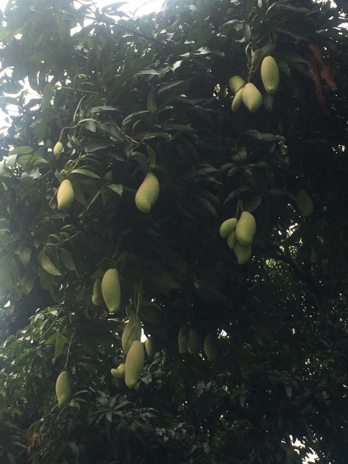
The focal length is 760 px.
Could you tell me the width of the elongated mango fruit located at (134, 364), in m? Return JSON.
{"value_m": 0.05}
What's the camera depth reading for the elongated mango fruit located at (134, 364), in m? Return JSON.
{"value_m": 2.19}
How long is the elongated mango fruit located at (134, 364) please, in m? Return JSON.
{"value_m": 0.14}
